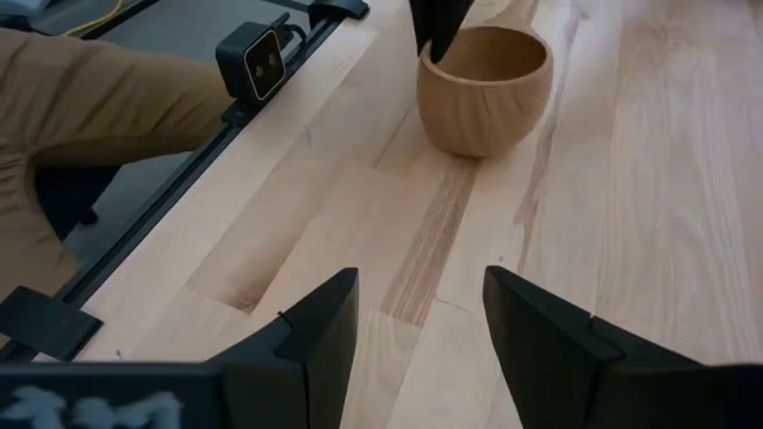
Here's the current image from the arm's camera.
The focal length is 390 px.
Operator: Exceeds 4.3 cm in width: the tan wooden cup at <484, 88>?
Robot: Yep
Operator: Which is farther out, the worktop at <668, 179> or the tan wooden cup at <484, 88>? Reply in plain English.
Robot: The worktop is the more distant one.
